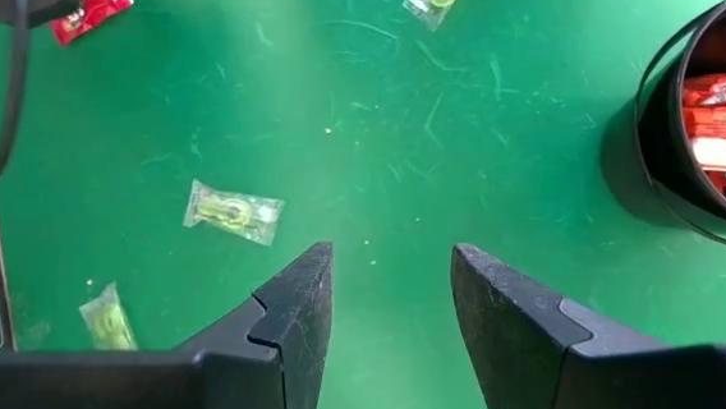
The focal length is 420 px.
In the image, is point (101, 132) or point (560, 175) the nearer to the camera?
point (560, 175)

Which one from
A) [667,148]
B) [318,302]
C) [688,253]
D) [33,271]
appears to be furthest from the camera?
[33,271]

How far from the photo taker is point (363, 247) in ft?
1.094

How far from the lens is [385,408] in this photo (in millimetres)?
319

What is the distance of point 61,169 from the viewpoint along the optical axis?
1.169ft

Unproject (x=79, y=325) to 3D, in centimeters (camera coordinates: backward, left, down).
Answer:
(-33.9, 23.2, 9.9)

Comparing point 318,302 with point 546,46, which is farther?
point 546,46

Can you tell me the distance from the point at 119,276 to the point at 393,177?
240mm

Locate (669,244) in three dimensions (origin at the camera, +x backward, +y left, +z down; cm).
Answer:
(-31.9, -23.6, 3.1)

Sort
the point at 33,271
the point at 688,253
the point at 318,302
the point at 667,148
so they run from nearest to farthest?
the point at 318,302, the point at 667,148, the point at 688,253, the point at 33,271

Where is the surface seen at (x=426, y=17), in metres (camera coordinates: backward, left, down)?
(-0.350, -0.054, -0.160)

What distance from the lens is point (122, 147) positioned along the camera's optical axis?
1.164ft

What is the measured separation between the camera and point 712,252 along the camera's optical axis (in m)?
0.317

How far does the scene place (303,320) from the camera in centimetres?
7.1

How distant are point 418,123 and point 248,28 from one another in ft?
0.561

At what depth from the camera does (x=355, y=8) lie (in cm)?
35.6

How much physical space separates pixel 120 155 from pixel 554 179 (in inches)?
14.24

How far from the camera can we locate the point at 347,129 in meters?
0.345

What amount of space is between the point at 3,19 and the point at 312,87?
0.204m

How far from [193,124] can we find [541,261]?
1.005 feet

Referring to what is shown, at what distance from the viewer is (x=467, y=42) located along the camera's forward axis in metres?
0.347

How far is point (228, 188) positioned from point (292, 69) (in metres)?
0.114
